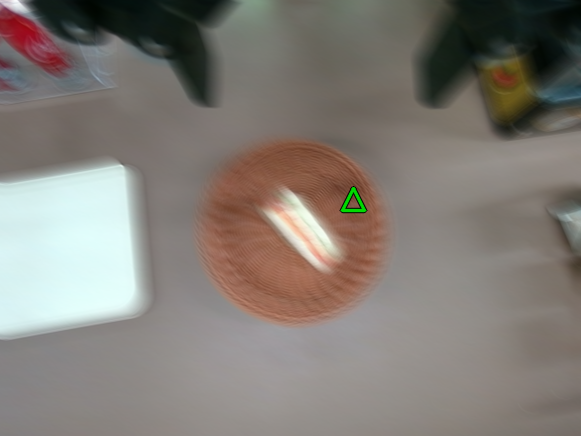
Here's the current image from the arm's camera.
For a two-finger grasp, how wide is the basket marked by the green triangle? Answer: Roughly 11.4 inches.
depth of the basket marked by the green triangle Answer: Roughly 23.2 inches.
